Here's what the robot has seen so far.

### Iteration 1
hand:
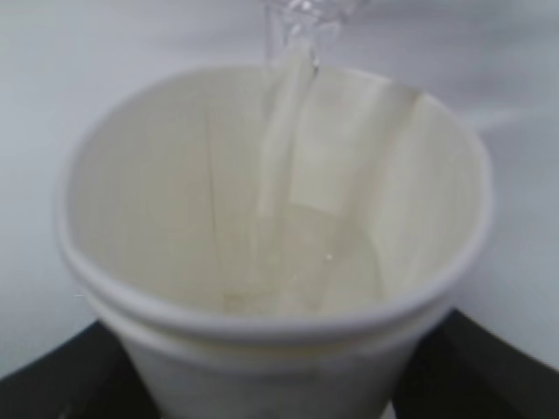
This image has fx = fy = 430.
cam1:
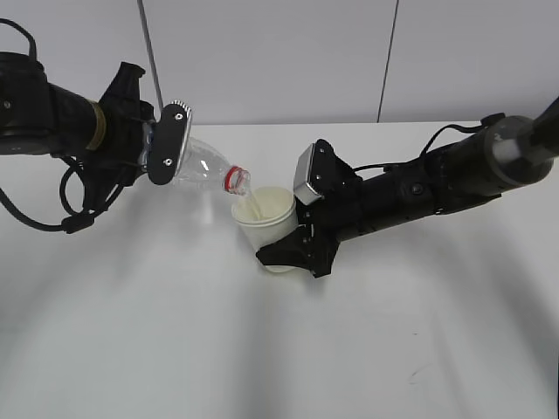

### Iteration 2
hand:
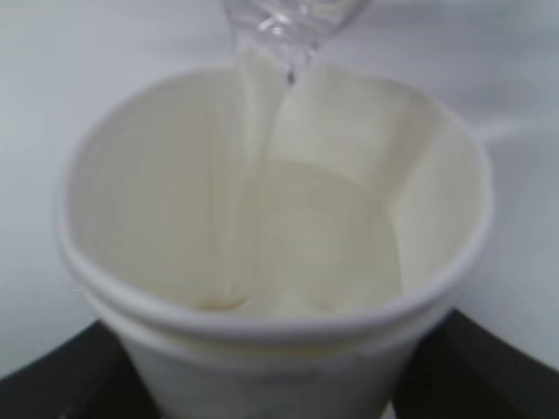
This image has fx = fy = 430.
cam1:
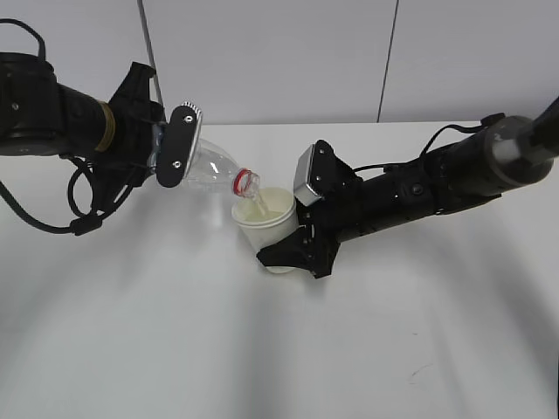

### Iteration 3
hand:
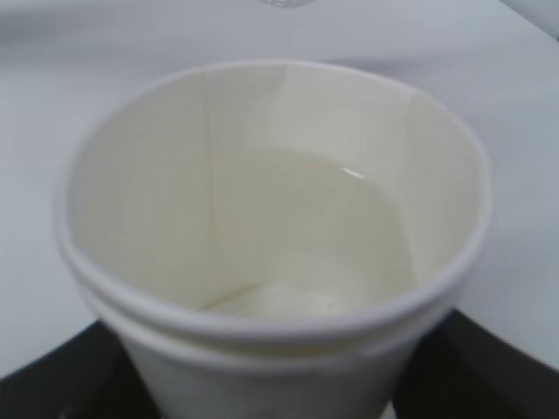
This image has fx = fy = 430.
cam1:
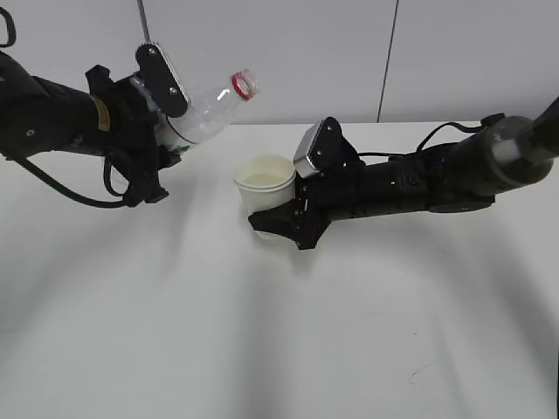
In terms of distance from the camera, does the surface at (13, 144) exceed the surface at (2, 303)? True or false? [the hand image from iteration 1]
true
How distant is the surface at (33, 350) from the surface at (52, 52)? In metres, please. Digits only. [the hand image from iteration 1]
0.19
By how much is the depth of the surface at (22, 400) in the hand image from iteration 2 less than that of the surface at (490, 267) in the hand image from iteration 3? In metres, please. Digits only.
0.15
